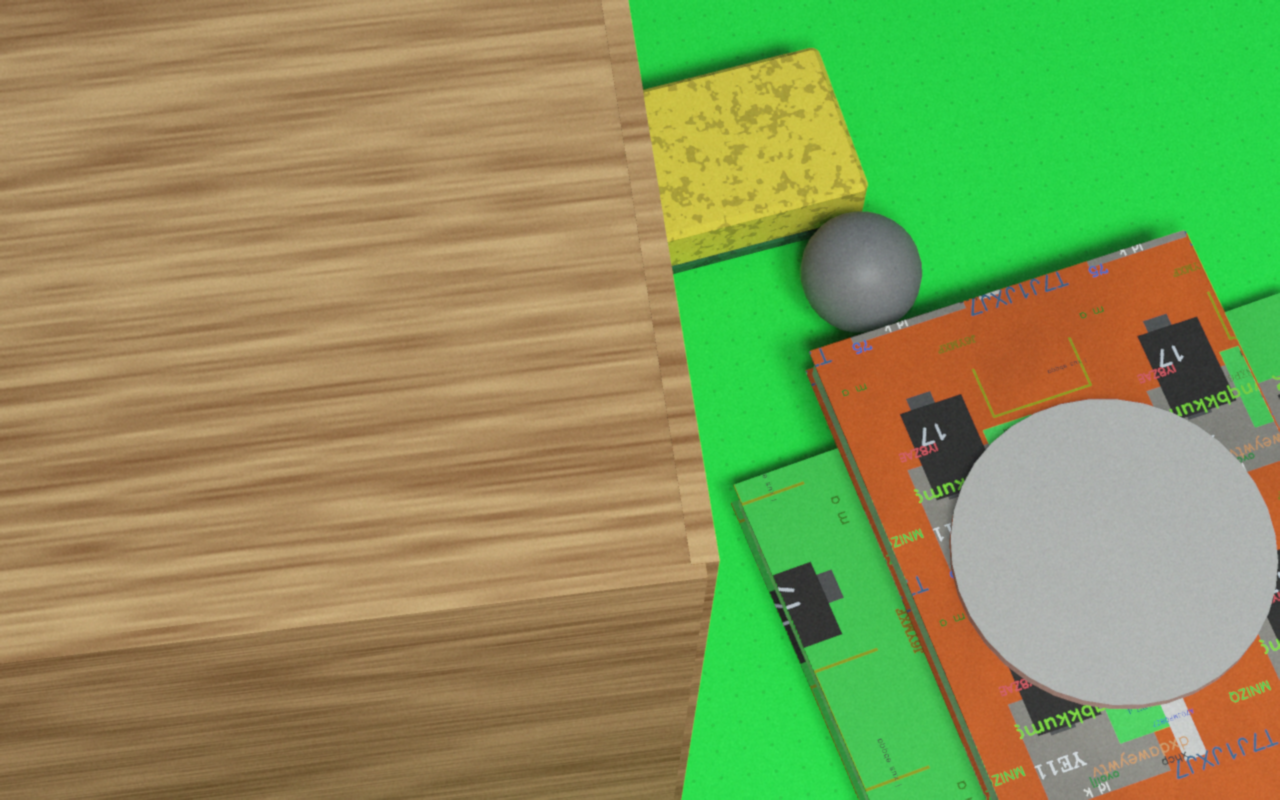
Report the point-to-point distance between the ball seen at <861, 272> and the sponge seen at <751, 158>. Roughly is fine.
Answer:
roughly 57mm
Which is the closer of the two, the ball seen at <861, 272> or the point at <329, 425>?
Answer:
the point at <329, 425>
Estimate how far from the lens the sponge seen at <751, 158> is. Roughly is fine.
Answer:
roughly 1184mm
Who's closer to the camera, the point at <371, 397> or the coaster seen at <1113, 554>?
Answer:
the point at <371, 397>
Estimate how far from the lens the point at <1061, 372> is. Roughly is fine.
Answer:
roughly 1154mm
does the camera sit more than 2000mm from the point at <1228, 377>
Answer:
no
